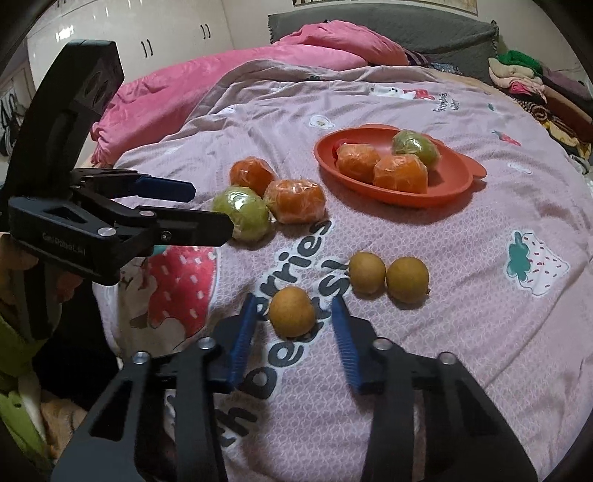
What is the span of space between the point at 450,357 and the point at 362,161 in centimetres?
15.4

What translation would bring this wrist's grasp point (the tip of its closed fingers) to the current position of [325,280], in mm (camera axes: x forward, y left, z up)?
(5, -18, 15)

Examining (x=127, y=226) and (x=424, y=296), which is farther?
(x=424, y=296)

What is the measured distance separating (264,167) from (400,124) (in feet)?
0.684

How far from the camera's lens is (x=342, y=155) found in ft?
0.592

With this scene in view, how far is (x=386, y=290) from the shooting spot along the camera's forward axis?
0.395 feet

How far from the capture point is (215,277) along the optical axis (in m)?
0.152

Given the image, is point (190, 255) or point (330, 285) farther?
point (190, 255)

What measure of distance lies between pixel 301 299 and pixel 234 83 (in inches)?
19.42

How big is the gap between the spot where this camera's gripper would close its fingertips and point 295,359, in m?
0.032

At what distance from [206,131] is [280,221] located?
1.035ft

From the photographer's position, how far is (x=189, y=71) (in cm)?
40.2

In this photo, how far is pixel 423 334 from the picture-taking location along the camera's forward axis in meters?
0.096

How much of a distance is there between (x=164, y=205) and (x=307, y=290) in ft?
0.583

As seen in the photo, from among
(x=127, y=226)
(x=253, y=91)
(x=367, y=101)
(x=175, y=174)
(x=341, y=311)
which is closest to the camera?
(x=127, y=226)

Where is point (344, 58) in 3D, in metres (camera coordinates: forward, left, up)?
(0.583, -0.179, 0.652)

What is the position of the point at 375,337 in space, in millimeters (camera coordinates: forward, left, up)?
(84, -34, -38)

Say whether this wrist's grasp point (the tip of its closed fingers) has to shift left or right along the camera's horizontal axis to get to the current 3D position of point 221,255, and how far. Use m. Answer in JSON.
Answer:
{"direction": "left", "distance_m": 0.055}

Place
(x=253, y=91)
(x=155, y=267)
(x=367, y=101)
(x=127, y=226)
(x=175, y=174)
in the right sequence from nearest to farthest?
(x=127, y=226), (x=155, y=267), (x=175, y=174), (x=367, y=101), (x=253, y=91)

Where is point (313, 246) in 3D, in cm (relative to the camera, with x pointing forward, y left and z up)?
(15.3, -1.4, -0.1)

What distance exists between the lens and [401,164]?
14.2cm

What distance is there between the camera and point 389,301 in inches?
4.53

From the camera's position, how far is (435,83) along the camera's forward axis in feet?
1.532

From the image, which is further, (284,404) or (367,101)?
(367,101)

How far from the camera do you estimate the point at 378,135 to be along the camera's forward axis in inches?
9.01

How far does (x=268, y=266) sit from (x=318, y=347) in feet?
0.205

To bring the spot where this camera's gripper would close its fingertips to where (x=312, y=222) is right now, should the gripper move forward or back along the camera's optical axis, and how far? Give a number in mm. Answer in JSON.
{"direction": "forward", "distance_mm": 36}
